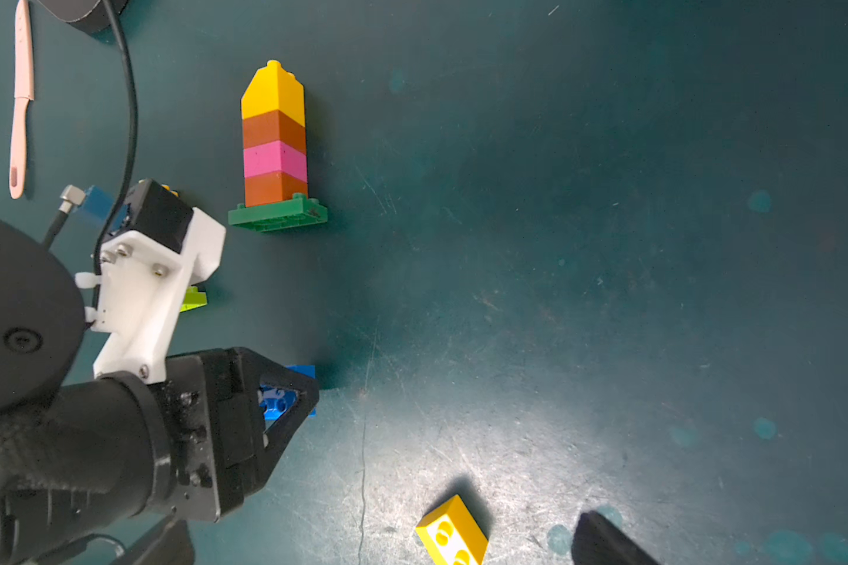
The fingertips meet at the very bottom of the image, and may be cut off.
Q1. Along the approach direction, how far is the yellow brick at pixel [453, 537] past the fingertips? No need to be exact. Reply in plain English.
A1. For the fingertips to be even with the yellow brick at pixel [453, 537], the arm must advance 9 centimeters.

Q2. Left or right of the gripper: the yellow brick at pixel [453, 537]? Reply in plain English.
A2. Measured against the claw, the yellow brick at pixel [453, 537] lies right.

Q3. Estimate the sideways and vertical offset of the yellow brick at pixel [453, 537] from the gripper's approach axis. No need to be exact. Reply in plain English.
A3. Aligning the claw with the yellow brick at pixel [453, 537] in the gripper frame takes 4 centimeters to the right and 12 centimeters down.

